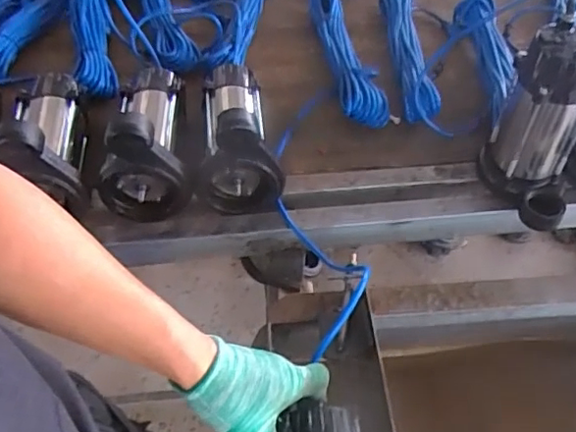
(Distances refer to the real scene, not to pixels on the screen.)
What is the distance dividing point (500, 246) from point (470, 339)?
99.8 cm

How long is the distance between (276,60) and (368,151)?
0.284 meters

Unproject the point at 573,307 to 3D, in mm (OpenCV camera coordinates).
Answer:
(371, 119, 722)

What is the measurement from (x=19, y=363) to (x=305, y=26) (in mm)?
906

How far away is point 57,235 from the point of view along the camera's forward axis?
429 mm

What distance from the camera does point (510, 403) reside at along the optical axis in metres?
0.764

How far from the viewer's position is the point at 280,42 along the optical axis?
3.462ft

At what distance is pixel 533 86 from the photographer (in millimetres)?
697

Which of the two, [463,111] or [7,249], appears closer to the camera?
[7,249]

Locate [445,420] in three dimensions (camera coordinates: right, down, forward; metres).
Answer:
(0.219, 0.285, 0.778)

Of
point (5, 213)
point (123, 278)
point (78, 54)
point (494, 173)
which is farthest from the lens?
point (78, 54)

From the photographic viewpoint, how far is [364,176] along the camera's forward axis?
0.845 meters

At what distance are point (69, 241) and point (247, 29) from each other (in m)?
0.674

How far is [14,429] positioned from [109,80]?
71.1 centimetres

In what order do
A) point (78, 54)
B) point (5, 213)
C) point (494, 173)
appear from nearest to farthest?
point (5, 213) → point (494, 173) → point (78, 54)

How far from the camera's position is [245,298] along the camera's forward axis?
1624 millimetres

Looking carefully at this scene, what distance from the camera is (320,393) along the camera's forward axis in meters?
0.538

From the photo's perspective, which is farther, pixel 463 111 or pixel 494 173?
pixel 463 111

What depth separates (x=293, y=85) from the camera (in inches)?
38.61

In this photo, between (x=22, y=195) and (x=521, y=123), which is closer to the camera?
(x=22, y=195)

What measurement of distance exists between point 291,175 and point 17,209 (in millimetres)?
484

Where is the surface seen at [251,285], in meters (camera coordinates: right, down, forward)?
(-0.104, 0.199, 1.619)

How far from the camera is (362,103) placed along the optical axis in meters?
0.872
